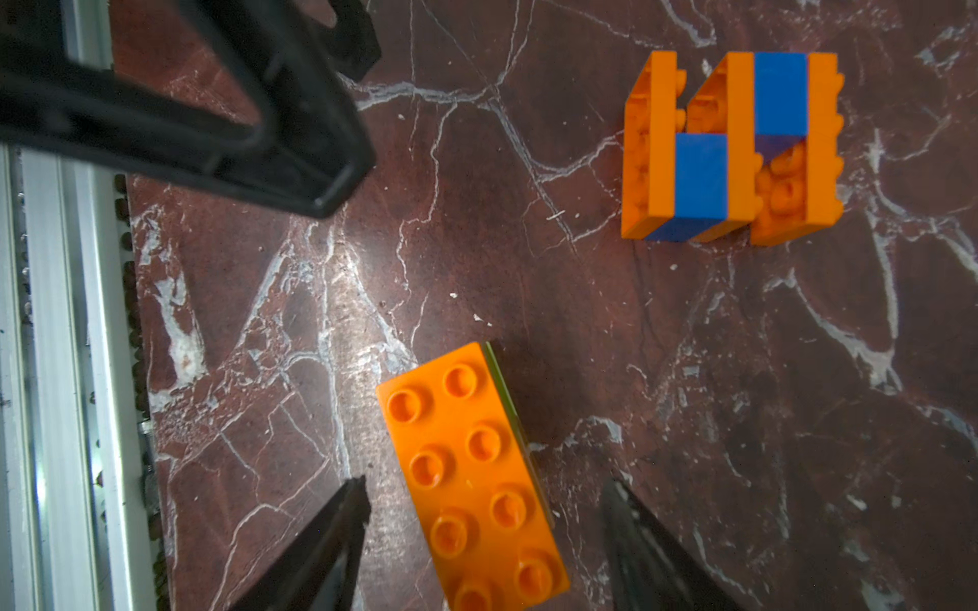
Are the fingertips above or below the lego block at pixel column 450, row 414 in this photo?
Below.
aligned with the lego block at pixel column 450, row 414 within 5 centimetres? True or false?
True.
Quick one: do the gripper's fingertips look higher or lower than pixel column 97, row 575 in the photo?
Higher.
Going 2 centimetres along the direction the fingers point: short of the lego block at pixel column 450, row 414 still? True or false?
False.
